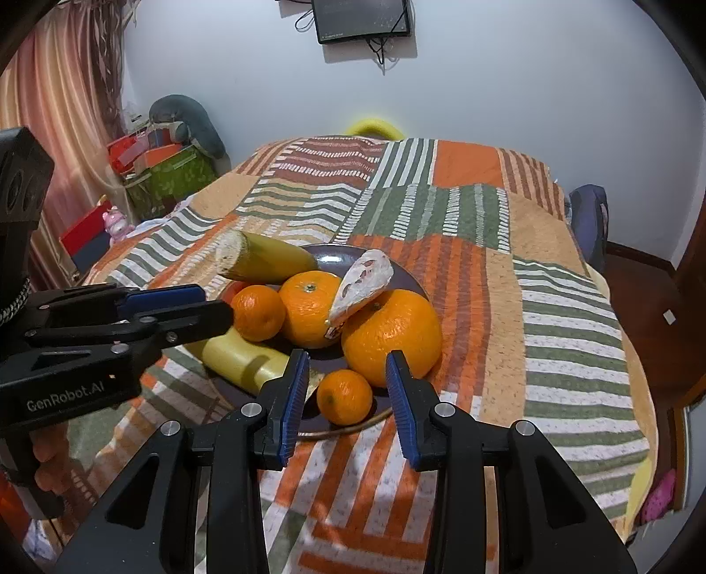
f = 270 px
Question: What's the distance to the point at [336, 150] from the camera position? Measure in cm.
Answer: Roughly 49.1 cm

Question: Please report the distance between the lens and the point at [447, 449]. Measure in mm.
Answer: Roughly 62 mm

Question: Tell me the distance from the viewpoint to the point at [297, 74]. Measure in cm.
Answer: Roughly 97.6 cm

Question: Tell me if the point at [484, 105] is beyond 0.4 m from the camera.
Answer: Yep

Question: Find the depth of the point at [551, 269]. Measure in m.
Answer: Roughly 0.246 m

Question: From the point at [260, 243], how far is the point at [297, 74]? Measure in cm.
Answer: Roughly 128.7 cm

